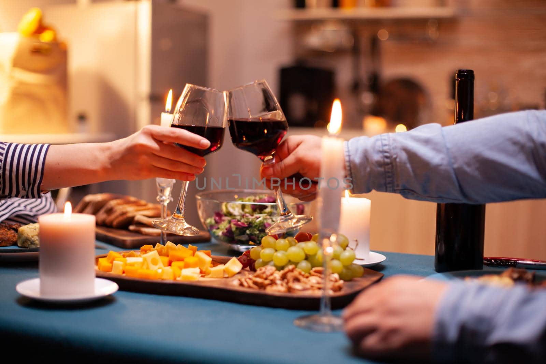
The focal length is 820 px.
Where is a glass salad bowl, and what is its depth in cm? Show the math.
Location: (242, 215)
Edge pixels: (200, 216), (308, 211)
Apparent span = √((308 − 200)² + (216 − 211)²) = 108 px
True span ≈ 18.1 cm
Depth = focal length × true span / apparent span = 820 × 18.1 / 108 = 137.4 cm
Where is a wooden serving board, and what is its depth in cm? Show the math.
Location: (237, 291)
Edge pixels: (98, 276), (377, 280)
Apparent span = √((377 − 98)² + (280 − 276)²) = 279 px
True span ≈ 37.0 cm
Depth = focal length × true span / apparent span = 820 × 37.0 / 279 = 108.7 cm
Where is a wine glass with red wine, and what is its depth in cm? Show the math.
Location: (261, 137)
Edge pixels: (244, 85), (289, 230)
Apparent span = √((289 − 244)² + (230 − 85)²) = 152 px
True span ≈ 22.9 cm
Depth = focal length × true span / apparent span = 820 × 22.9 / 152 = 123.5 cm
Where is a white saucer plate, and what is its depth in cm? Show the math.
Location: (35, 292)
Edge pixels: (18, 292), (118, 289)
Apparent span = √((118 − 18)² + (292 − 289)²) = 100 px
True span ≈ 12.6 cm
Depth = focal length × true span / apparent span = 820 × 12.6 / 100 = 103.3 cm
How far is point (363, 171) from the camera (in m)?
1.23
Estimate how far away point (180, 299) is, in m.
1.09
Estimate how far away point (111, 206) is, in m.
1.56
